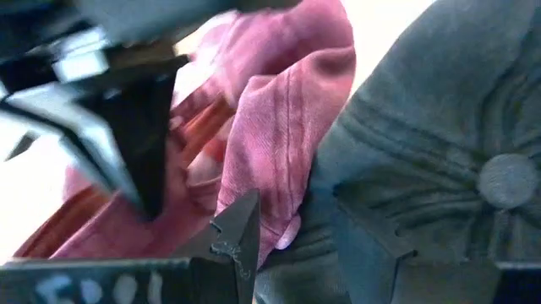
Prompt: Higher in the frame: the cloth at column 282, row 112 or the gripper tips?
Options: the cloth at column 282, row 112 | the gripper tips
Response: the cloth at column 282, row 112

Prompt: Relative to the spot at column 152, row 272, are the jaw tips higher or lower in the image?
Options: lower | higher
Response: higher

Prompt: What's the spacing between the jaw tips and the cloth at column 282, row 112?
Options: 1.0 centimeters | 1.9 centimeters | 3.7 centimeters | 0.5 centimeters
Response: 3.7 centimeters

